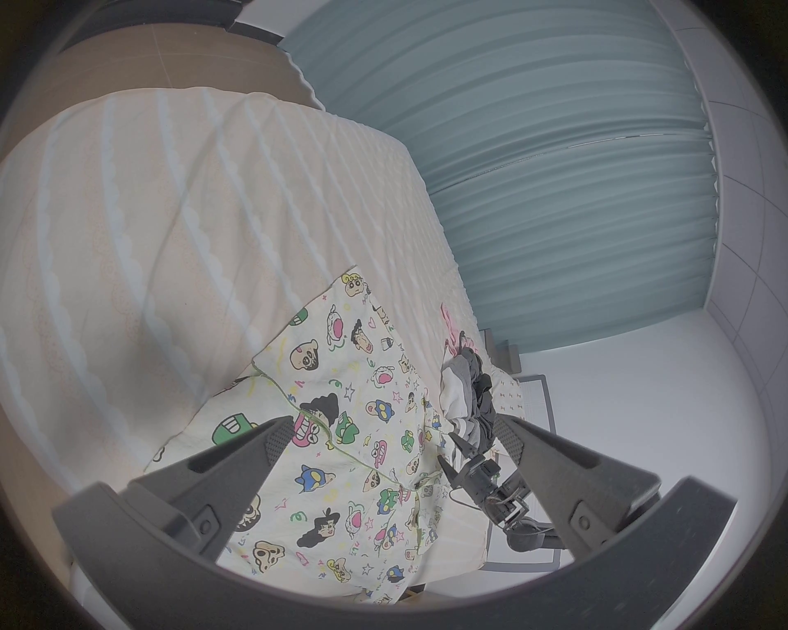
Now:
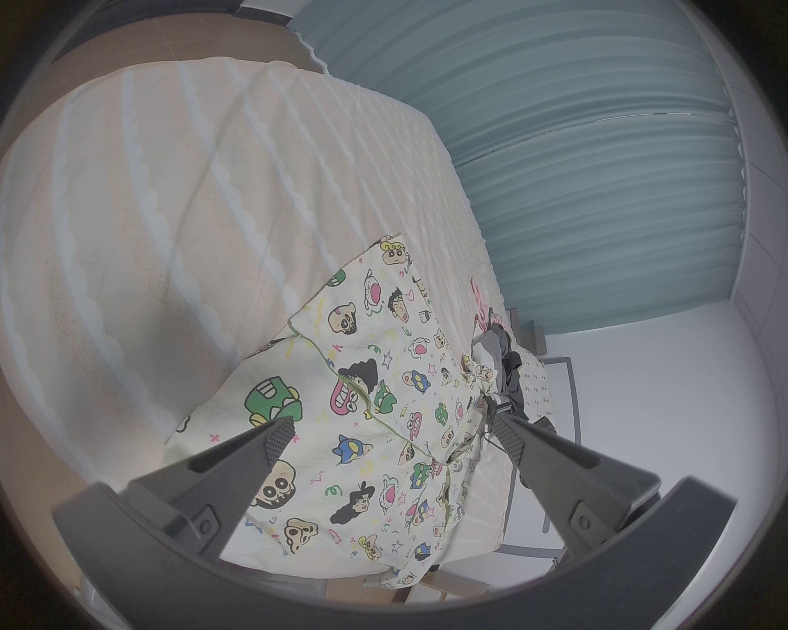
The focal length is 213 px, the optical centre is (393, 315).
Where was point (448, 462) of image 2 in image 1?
[417, 487]
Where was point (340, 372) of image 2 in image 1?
[301, 406]
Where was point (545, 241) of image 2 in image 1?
[516, 264]
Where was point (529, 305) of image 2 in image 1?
[503, 325]
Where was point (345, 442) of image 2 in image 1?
[307, 472]
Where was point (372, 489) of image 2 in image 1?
[337, 515]
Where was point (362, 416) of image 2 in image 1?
[324, 446]
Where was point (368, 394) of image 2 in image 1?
[329, 426]
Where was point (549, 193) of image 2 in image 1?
[520, 218]
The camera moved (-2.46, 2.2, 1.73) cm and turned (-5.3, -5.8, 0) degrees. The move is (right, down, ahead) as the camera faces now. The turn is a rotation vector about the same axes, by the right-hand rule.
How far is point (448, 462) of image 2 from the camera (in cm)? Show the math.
Match in image 1: (417, 487)
Lens distortion: too large to triangulate
Depth by eye ≈ 37.5 cm
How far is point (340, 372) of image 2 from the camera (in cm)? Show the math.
Match in image 1: (301, 406)
Lens distortion: too large to triangulate
Depth by eye ≈ 22.7 cm
